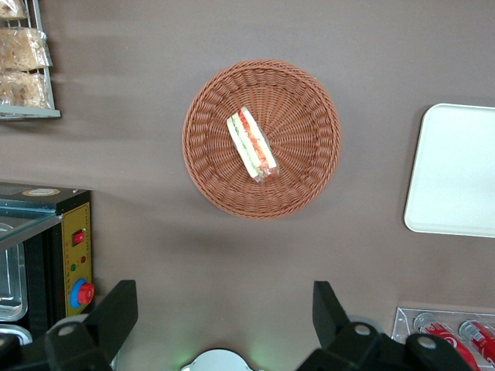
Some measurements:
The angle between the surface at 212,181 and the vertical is 33 degrees.
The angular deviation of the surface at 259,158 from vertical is 51 degrees.
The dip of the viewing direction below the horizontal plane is 79 degrees.
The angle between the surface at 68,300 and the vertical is 8 degrees.
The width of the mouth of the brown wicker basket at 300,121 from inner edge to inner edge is 27.5 cm.
